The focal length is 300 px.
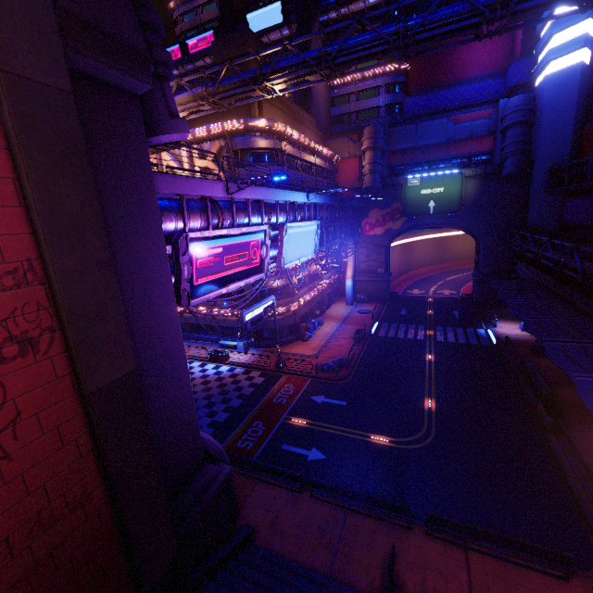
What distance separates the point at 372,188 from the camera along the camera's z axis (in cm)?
4200

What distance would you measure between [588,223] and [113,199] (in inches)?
1569

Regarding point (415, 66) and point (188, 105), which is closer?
point (188, 105)

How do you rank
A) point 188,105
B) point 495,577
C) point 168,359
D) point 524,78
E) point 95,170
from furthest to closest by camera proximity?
point 524,78
point 188,105
point 495,577
point 168,359
point 95,170

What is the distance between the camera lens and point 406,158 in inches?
1725

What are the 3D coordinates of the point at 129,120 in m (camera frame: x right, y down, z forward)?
(-4.79, -5.02, 8.48)

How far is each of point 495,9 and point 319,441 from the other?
88.6ft

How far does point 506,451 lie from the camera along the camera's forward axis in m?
17.2

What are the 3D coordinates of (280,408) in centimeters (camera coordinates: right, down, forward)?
(-125, 863, 2291)

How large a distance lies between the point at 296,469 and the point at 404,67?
58508 mm

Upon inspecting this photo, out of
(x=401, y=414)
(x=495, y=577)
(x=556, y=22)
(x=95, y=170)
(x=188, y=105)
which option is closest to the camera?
(x=95, y=170)

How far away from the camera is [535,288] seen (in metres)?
28.4

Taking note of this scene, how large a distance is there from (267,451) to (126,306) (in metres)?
14.2

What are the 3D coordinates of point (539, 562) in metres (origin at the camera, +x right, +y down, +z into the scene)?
(9.57, 10.48, 11.66)

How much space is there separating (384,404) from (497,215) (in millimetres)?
32545

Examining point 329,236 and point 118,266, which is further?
point 329,236

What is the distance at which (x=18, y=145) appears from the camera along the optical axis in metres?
5.31

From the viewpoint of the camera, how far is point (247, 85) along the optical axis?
77.5ft

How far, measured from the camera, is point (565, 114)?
32.7m

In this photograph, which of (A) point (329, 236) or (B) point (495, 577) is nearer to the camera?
(B) point (495, 577)

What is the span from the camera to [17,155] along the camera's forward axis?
5.39 m

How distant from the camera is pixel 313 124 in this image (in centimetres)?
4353

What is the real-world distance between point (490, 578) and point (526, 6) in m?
26.8
